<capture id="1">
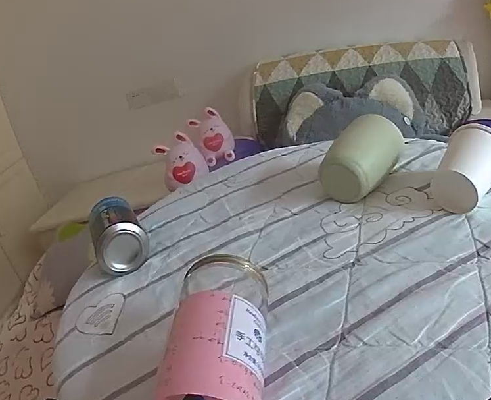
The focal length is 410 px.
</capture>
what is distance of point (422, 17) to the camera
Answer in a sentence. From the lens, point (422, 17) is about 119.5 cm away.
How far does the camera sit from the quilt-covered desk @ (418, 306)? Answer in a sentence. In camera coordinates, the quilt-covered desk @ (418, 306) has a depth of 27.1 cm.
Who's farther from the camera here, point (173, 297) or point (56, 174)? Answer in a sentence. Between point (173, 297) and point (56, 174), the more distant from the lens is point (56, 174).
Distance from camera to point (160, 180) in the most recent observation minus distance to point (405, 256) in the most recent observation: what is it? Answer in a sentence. With point (405, 256) in the most recent observation set to zero depth, point (160, 180) in the most recent observation sits at 126.6 cm.
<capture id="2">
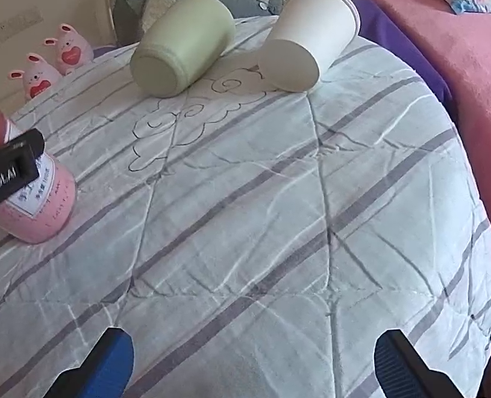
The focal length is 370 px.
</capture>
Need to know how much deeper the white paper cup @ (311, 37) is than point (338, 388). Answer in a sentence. With point (338, 388) set to zero depth, the white paper cup @ (311, 37) sits at 13.5 cm.
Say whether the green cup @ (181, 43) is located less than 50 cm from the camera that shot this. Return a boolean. true
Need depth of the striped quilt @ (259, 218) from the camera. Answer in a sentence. From the viewpoint of this photo, the striped quilt @ (259, 218) is 20.4 cm away.
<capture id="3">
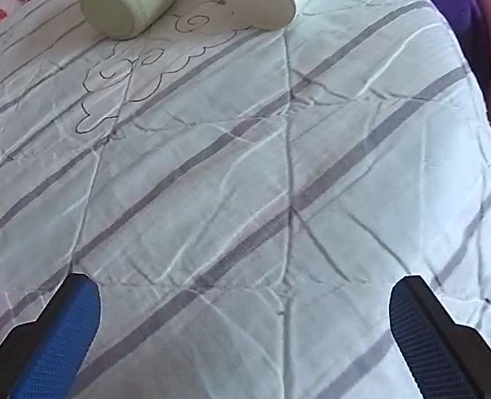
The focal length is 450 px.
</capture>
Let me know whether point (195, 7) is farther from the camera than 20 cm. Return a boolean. true
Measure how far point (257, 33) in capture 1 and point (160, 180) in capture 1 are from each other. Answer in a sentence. The estimated distance from point (160, 180) in capture 1 to point (257, 33) in capture 1 is 66.5 cm.
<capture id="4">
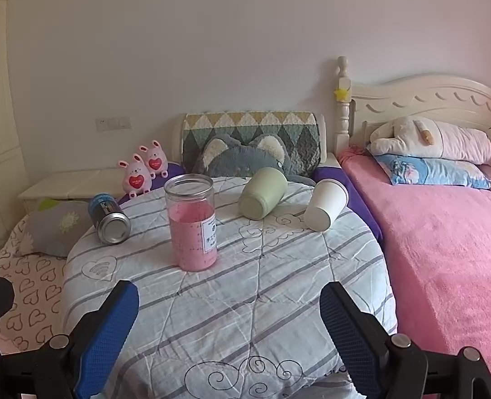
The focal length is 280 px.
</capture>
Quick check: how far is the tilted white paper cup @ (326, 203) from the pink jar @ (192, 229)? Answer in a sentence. Between the tilted white paper cup @ (326, 203) and the pink jar @ (192, 229), the distance is 25.1 cm.
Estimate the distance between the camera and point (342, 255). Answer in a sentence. The distance between the lens and point (342, 255) is 43.0 cm.
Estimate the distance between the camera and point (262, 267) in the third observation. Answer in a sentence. Point (262, 267) in the third observation appears at a camera distance of 17.8 cm.
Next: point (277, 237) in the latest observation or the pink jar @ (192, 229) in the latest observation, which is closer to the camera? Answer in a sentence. Of point (277, 237) in the latest observation and the pink jar @ (192, 229) in the latest observation, nearest the camera position is the pink jar @ (192, 229) in the latest observation.
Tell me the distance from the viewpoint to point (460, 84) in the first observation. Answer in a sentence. The camera sees point (460, 84) in the first observation at a depth of 106.6 cm.
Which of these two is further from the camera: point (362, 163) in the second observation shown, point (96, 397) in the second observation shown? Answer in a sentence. From the camera's viewpoint, the farther of point (362, 163) in the second observation shown and point (96, 397) in the second observation shown is point (362, 163) in the second observation shown.
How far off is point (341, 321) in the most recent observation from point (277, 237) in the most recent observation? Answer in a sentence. The 3D distance between point (277, 237) in the most recent observation and point (341, 321) in the most recent observation comes to 39.4 cm.
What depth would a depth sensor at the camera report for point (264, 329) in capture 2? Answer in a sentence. The distance between the lens and point (264, 329) in capture 2 is 15.7 cm.
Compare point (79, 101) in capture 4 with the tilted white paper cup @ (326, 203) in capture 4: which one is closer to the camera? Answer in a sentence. Between point (79, 101) in capture 4 and the tilted white paper cup @ (326, 203) in capture 4, the one that comes first in depth is the tilted white paper cup @ (326, 203) in capture 4.
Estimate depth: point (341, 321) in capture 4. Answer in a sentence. From the lens, point (341, 321) in capture 4 is about 9.4 cm away.
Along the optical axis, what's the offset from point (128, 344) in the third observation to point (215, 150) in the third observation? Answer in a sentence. Subtracting the depth of point (128, 344) in the third observation from that of point (215, 150) in the third observation gives 5.5 cm.
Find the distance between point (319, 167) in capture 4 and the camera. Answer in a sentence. In camera coordinates, point (319, 167) in capture 4 has a depth of 125.0 cm.
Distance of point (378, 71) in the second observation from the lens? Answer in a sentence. The camera sees point (378, 71) in the second observation at a depth of 29.9 cm.
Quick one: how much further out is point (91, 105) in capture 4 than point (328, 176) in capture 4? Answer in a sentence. The depth of point (91, 105) in capture 4 minus the depth of point (328, 176) in capture 4 comes out to 37.4 cm.
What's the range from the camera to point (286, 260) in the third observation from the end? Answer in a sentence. Point (286, 260) in the third observation from the end lies at roughly 18.0 cm from the camera.
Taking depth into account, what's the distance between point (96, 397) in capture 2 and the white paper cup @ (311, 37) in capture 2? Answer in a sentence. A string stretched from point (96, 397) in capture 2 to the white paper cup @ (311, 37) in capture 2 would measure 27.5 cm.
